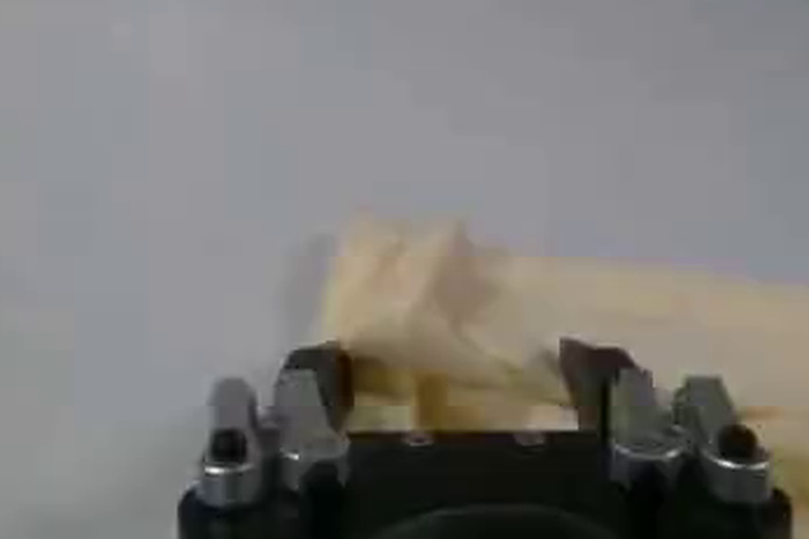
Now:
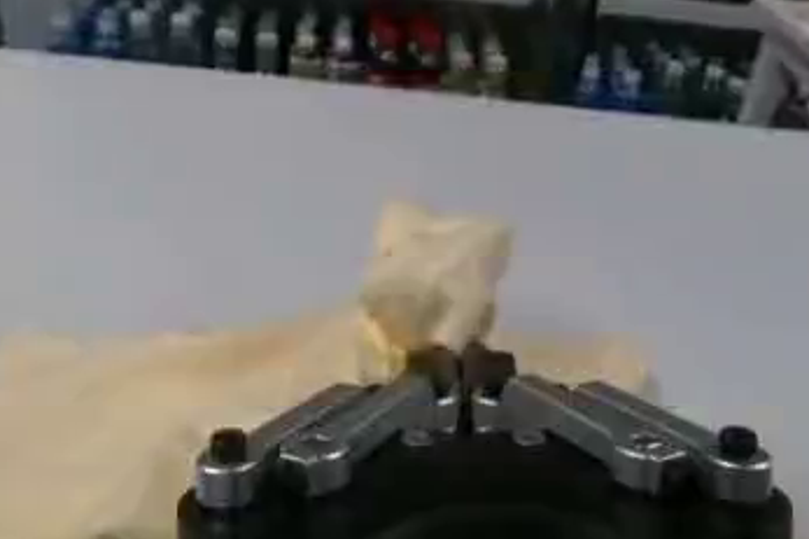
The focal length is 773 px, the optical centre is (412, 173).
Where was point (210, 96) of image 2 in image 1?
out of view
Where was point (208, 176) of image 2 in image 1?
[517, 31]
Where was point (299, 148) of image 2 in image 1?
[597, 14]
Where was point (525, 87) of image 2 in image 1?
out of view
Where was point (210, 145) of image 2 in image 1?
[507, 2]
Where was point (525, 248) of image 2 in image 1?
out of view
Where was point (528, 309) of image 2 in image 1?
out of view
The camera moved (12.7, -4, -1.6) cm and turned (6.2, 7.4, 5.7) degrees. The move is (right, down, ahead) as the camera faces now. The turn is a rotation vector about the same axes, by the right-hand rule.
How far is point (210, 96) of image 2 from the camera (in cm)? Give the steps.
Match in image 1: out of view, so can't triangulate
Depth ≈ 59.8 cm
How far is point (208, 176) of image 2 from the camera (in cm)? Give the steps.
Match in image 1: (517, 31)
Lens distortion: small
Corrected for the turn = (517, 31) rotated by (-6.2, -7.4, -5.7) degrees = (406, 112)
Parallax in x = 406 - 208 = 198 px
Pixels from centre = 406 - 412 = -6 px
Depth = (focal length * move right - pixels from centre * move ahead) / parallax = (773 * 12.7 - (-6) * (-1.6)) / 198 = (9817.1 - 9.6) / 198 = 9807.5 / 198 = 49.5 cm
